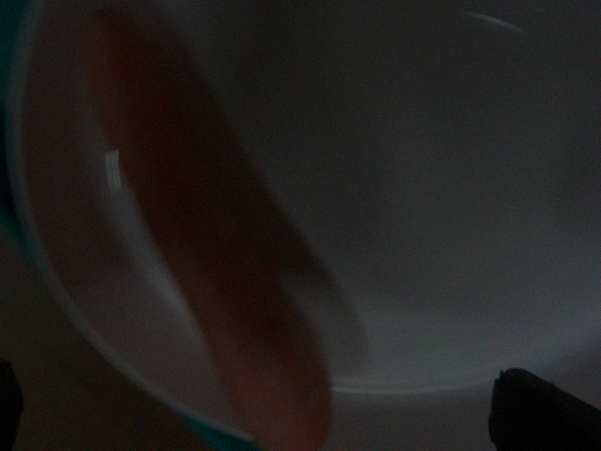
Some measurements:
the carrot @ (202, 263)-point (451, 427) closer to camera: The carrot @ (202, 263)
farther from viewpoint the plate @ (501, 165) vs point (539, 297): Point (539, 297)
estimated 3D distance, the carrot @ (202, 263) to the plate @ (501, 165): 80 mm
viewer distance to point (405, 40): 113 mm
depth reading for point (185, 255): 120 mm
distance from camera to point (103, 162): 125 mm
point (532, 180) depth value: 134 mm
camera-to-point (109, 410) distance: 193 mm
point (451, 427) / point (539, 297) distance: 53 mm
